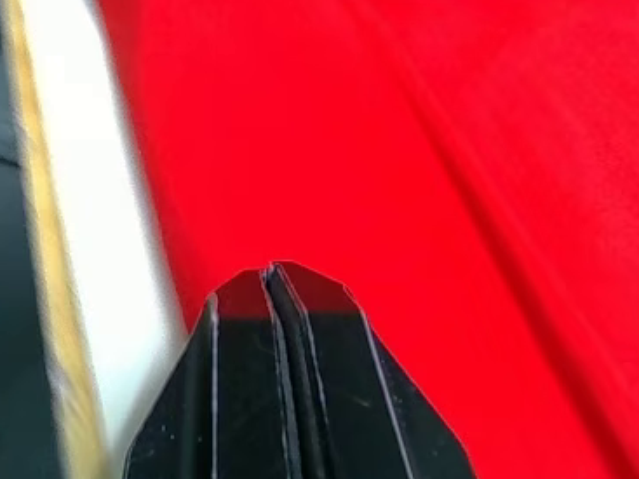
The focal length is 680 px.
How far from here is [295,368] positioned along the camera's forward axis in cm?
7.0

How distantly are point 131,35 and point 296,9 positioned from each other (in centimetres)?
4.0

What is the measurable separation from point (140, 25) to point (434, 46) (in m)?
0.071

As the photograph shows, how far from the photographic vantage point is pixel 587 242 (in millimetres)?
134

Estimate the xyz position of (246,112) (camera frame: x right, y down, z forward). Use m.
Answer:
(-0.015, -0.026, 0.141)

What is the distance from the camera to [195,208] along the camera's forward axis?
0.417ft

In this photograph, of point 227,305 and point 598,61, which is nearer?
point 227,305

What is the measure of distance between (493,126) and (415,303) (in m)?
0.052

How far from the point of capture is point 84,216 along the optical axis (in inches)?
5.09

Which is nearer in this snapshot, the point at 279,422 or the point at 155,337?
the point at 279,422

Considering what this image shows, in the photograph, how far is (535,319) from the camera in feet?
0.396

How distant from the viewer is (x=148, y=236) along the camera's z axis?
0.128 metres

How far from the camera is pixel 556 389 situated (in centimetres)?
11.3

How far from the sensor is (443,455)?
65 mm

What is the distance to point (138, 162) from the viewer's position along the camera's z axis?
0.137m

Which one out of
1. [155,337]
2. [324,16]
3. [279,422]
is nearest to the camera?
[279,422]

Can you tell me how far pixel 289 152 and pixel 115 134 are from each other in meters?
0.038

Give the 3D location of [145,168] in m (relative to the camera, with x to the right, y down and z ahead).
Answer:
(-0.035, -0.014, 0.136)

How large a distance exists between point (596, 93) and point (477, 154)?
0.129ft

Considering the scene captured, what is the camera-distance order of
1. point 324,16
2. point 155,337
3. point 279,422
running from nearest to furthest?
point 279,422 → point 155,337 → point 324,16

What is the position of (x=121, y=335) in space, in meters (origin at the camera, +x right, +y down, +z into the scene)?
(-0.035, 0.017, 0.117)

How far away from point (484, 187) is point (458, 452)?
0.254 feet

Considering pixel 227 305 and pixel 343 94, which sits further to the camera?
pixel 343 94
